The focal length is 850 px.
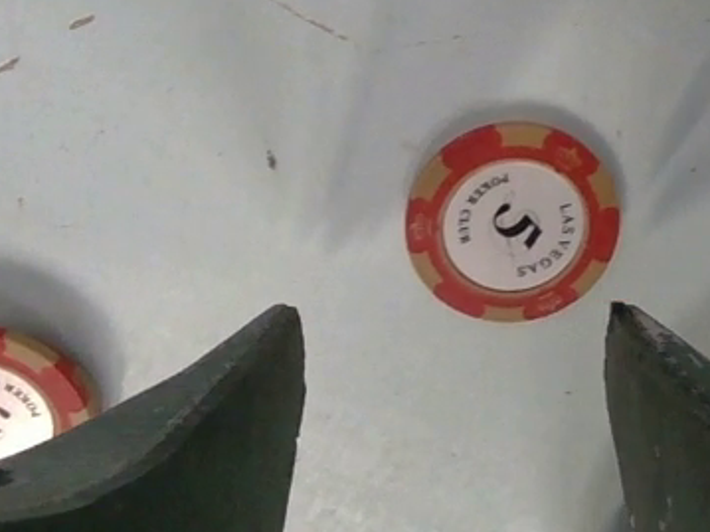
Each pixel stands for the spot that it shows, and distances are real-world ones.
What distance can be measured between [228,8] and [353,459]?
0.096m

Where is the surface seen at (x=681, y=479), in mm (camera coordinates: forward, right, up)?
(94, 37, -24)

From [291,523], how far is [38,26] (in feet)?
0.374

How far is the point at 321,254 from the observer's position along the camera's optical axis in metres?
0.163

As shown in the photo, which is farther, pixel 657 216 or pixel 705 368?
pixel 657 216

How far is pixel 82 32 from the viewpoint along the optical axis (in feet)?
0.483

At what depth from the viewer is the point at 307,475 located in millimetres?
187

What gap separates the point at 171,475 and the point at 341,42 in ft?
0.284

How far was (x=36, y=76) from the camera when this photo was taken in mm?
151

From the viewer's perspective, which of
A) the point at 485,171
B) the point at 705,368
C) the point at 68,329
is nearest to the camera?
the point at 705,368

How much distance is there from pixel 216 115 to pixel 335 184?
0.024m

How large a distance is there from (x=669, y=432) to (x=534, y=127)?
0.067 meters

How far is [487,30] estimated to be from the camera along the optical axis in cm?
14.2

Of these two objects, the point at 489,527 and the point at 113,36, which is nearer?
the point at 113,36

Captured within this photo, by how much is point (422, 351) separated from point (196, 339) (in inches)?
1.75

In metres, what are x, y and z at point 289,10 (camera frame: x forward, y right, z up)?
(0.143, -0.011, 0.043)

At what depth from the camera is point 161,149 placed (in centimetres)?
15.6

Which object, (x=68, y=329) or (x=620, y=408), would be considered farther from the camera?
(x=68, y=329)

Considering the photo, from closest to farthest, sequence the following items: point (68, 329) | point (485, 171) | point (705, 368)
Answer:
point (705, 368), point (485, 171), point (68, 329)

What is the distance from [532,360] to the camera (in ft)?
0.563

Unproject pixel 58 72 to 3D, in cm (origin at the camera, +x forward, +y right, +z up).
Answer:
(15.1, -5.0, 3.3)

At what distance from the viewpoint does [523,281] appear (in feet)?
0.534

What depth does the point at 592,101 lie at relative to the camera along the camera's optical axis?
14.7 cm
